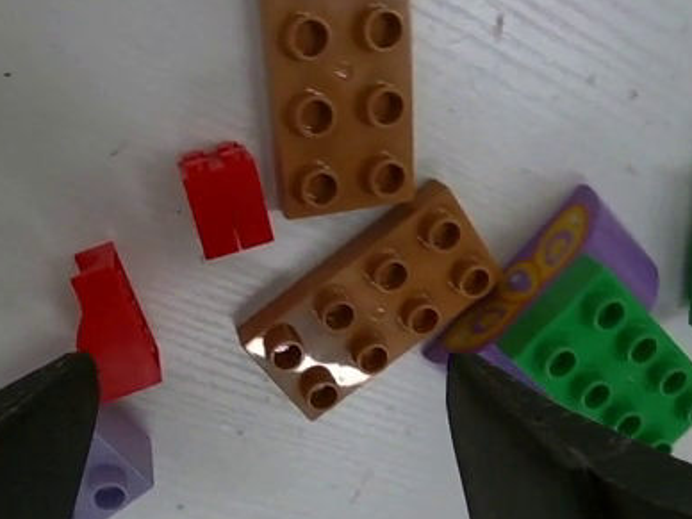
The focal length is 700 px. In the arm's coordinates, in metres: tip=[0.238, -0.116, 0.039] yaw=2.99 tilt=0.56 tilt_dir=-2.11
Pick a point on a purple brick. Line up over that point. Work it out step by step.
Purple brick: pixel (557, 264)
Going straight down, the gripper lands at: (245, 320)
Gap right in the picture ≈ 0.078 m
Gap up in the picture ≈ 0.011 m
Picture right, in the arm's axes = (cos(yaw), sin(yaw)) = (cos(2.99), sin(2.99)) = (-0.989, 0.151)
Picture up, in the arm's axes = (-sin(yaw), cos(yaw)) = (-0.151, -0.989)
Move = gap right × picture right + gap up × picture up = 0.078 × (-0.989, 0.151) + 0.011 × (-0.151, -0.989) = (-0.079, 0.001) m
Goal = tip + move = (0.238, -0.116) + (-0.079, 0.001) = (0.159, -0.115) m
Length of the move = √((-0.079)² + 0.001²) = 0.079 m
Already lined up (within 0.02 m)? 0.079 ≥ 0.02, so no
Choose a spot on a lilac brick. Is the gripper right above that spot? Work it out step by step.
Lilac brick: pixel (111, 473)
Going straight down, the gripper lands at: (245, 320)
Gap right in the picture ≈ -0.035 m
Gap up in the picture ≈ -0.030 m
Picture right, in the arm's axes = (cos(yaw), sin(yaw)) = (cos(2.99), sin(2.99)) = (-0.989, 0.151)
Picture up, in the arm's axes = (-sin(yaw), cos(yaw)) = (-0.151, -0.989)
Move = gap right × picture right + gap up × picture up = -0.035 × (-0.989, 0.151) + (-0.030) × (-0.151, -0.989) = (0.039, 0.024) m
Goal = tip + move = (0.238, -0.116) + (0.039, 0.024) = (0.277, -0.092) m
Length of the move = √(0.039² + 0.024²) = 0.046 m
Lined up (within 0.02 m)? 0.046 ≥ 0.02, so no
